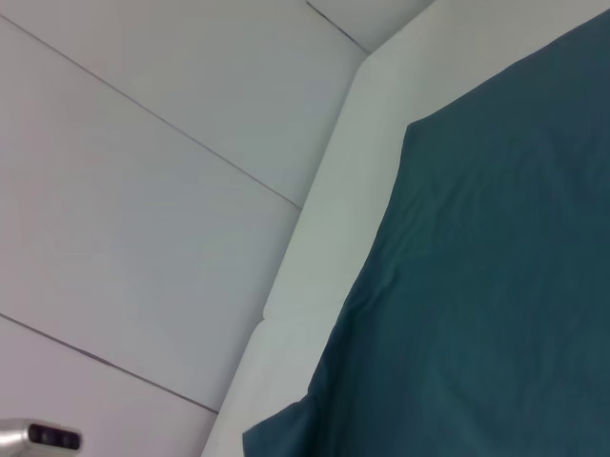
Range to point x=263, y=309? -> 95.8 centimeters.
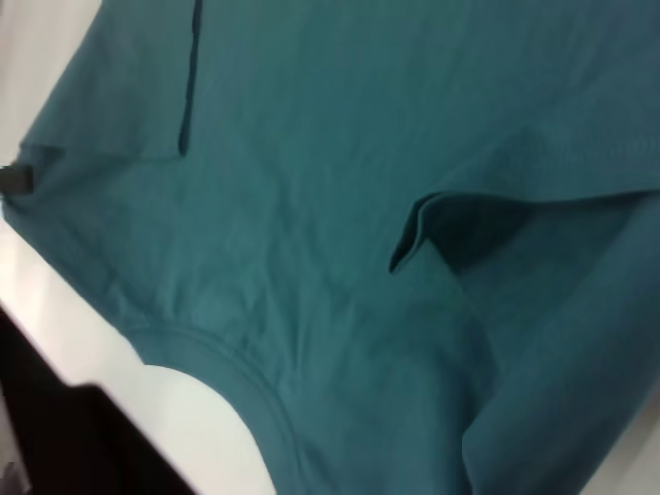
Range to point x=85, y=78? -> 50.6 centimeters.
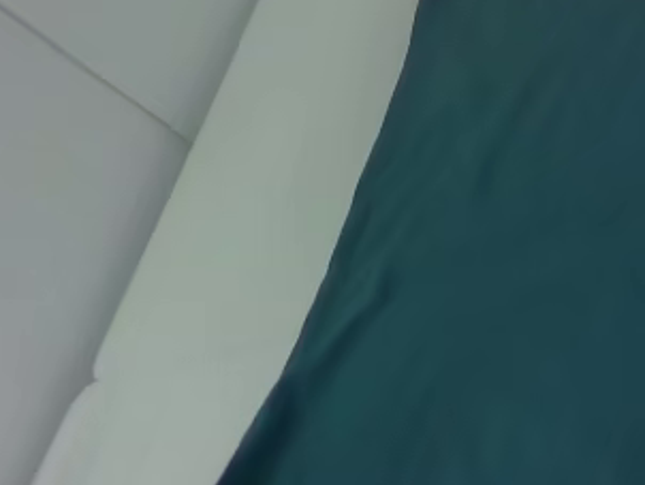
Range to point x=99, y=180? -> 99.0 centimeters.
